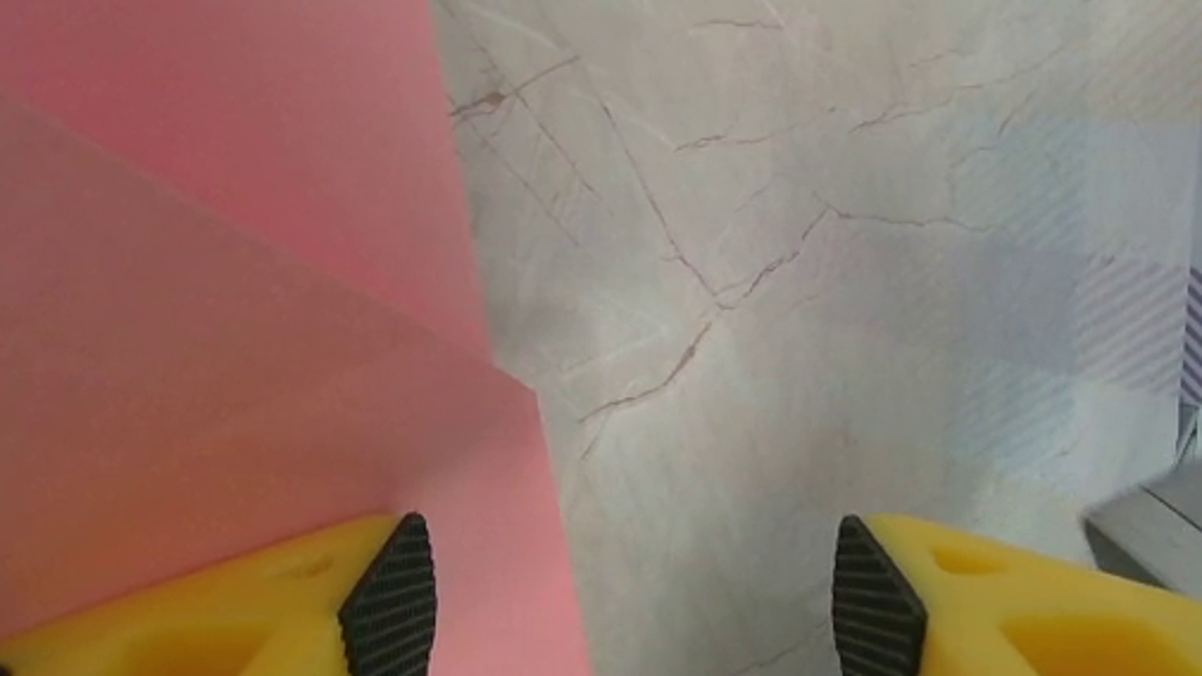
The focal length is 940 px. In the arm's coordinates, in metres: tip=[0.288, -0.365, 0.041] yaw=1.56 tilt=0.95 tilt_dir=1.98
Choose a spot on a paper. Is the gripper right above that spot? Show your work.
Paper: at (129, 396)
Going straight down, the gripper lands at: (466, 502)
Offset right in the picture ≈ -0.036 m
Offset up in the picture ≈ 0.023 m
Picture right, in the arm's axes = (cos(yaw), sin(yaw)) = (cos(1.56), sin(1.56)) = (0.011, 1.000)
Picture up, in the arm's axes = (-sin(yaw), cos(yaw)) = (-1.000, 0.011)
Move = offset right * picture right + offset up * picture up = -0.036 * (0.011, 1.000) + 0.023 * (-1.000, 0.011) = (-0.023, -0.036) m
Goal = tip + move = (0.288, -0.365) + (-0.023, -0.036) = (0.265, -0.401) m
Length of the move = sqrt((-0.023)^2 + (-0.036)^2) = 0.043 m
Lined up (within 0.02 m)? 0.043 >= 0.02, so no
